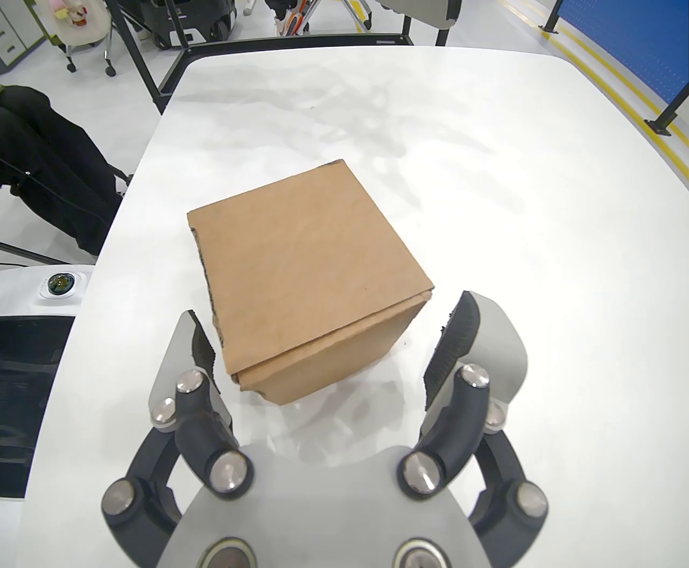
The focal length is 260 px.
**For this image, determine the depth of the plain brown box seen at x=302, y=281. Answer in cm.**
The depth is 10.2 cm.

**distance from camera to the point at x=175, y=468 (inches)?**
I'd estimate 5.8 in.

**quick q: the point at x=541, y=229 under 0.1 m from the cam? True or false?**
false

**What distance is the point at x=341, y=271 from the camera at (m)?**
0.104 m, roughly.

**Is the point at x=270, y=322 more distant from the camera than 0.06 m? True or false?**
true

